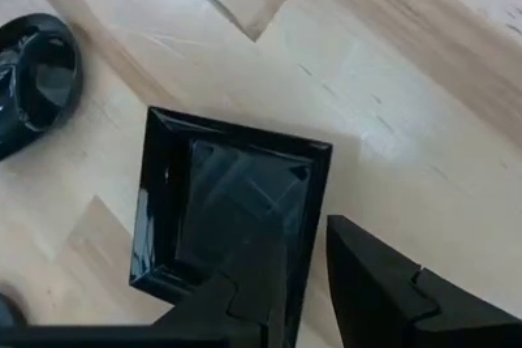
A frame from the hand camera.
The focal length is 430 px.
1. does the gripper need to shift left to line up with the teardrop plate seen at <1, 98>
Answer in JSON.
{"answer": true}
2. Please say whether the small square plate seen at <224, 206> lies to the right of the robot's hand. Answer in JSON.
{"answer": false}
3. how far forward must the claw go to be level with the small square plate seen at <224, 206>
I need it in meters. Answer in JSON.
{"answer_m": 0.032}
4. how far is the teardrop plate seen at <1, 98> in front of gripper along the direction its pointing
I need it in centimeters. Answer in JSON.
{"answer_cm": 6.8}
